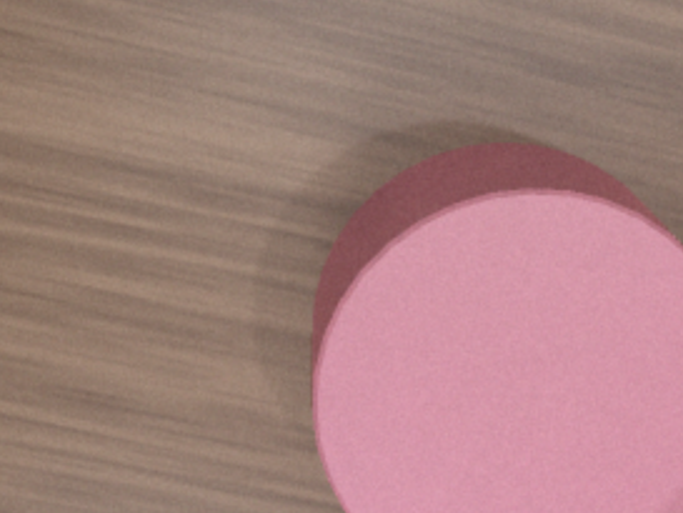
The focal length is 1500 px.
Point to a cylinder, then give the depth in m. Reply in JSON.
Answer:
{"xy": [519, 374], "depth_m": 0.143}

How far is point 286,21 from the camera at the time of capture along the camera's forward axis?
159 mm

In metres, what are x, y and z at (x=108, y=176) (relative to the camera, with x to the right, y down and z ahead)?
(-0.025, -0.009, 0.162)

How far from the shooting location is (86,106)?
0.16 m

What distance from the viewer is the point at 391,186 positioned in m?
0.16

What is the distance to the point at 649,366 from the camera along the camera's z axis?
14.3 cm

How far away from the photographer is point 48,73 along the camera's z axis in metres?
0.16

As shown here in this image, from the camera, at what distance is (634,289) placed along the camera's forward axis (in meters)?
0.14

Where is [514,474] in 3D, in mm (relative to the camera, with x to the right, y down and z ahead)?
(17, 21, 146)

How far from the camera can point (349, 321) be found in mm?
142

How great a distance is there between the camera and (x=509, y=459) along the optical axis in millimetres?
146
